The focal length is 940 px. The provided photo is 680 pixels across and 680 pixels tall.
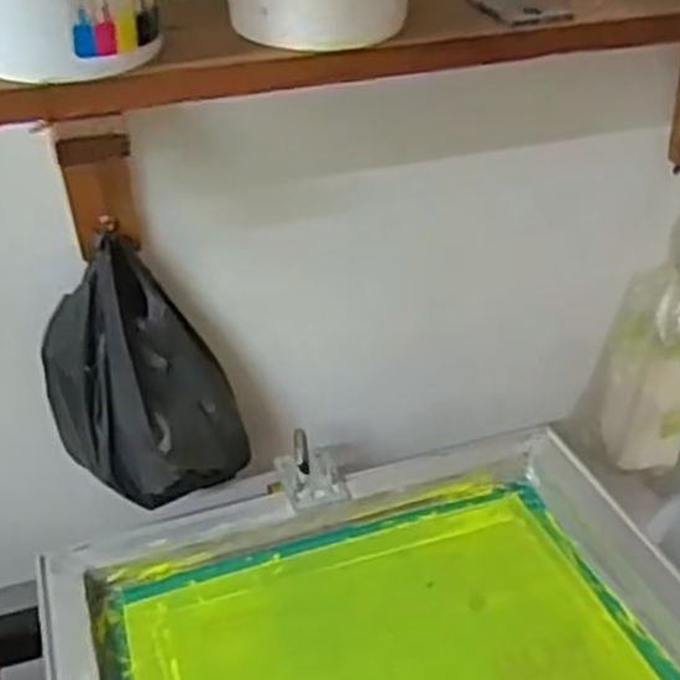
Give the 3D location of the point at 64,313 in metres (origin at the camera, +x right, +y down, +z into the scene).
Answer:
(-0.224, -0.021, 0.777)

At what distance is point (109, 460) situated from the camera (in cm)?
79.8

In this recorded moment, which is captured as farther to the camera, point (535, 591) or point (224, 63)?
point (535, 591)

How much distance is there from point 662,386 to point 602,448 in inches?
3.80

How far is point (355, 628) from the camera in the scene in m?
0.703

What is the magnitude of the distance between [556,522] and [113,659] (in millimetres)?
382

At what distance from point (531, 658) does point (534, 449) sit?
229mm

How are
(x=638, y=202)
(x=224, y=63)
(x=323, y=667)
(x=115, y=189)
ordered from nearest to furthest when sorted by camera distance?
(x=224, y=63) → (x=323, y=667) → (x=115, y=189) → (x=638, y=202)

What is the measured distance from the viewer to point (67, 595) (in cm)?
72.7

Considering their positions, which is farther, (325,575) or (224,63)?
(325,575)

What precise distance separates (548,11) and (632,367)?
49.2 cm

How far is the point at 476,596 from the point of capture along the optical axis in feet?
2.370

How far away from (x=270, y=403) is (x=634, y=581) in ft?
1.316

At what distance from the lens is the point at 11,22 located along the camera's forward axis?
50.6cm

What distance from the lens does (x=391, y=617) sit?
708mm

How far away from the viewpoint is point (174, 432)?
0.790 m

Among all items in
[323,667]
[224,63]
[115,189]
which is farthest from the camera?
[115,189]

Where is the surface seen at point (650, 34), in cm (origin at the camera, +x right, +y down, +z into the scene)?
(19.5, -19.1, 60.0)

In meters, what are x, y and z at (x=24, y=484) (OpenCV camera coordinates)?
(-0.344, 0.158, 1.032)

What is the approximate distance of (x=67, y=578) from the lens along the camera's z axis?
0.753 meters

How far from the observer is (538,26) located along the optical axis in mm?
592

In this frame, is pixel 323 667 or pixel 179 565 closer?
pixel 323 667

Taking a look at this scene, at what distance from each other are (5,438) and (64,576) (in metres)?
0.320
